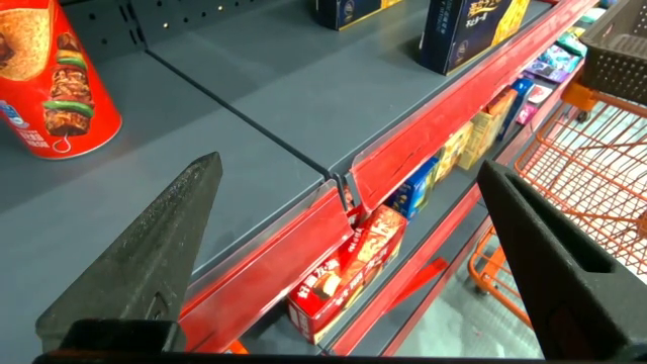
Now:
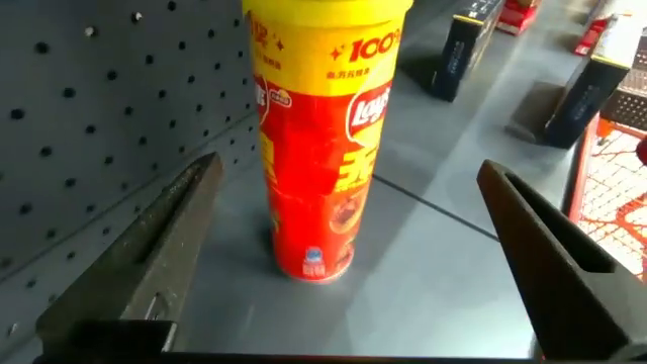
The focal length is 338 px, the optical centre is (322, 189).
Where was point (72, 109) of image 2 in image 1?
out of view
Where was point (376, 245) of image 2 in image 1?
[123, 145]
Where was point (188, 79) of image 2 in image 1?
out of view
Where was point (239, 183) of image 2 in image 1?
hidden
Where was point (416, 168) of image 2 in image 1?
[231, 85]
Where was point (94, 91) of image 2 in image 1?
out of view
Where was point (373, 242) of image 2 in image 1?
[123, 142]
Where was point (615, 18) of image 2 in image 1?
out of view
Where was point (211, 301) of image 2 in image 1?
out of view
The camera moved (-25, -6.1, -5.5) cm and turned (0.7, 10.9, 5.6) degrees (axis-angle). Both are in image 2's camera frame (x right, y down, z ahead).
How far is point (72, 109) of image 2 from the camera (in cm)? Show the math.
In image 1: out of view, so can't triangulate
Depth by eye ≈ 18.1 cm
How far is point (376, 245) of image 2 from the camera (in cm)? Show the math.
In image 1: (123, 145)
Lens distortion: small
Corrected for the turn = (123, 145) rotated by (-0.7, -10.9, -5.6) degrees = (21, 169)
Shift in x = 21 - 376 = -355 px
Pixels from centre = 21 - 322 = -301 px
Depth = (focal length * move right - pixels from centre * move ahead) / shift = (338 * (-25) - (-301) * (-5.5)) / (-355) = (-8450 - 1655.5) / (-355) = -10105.5 / (-355) = 28.5 cm
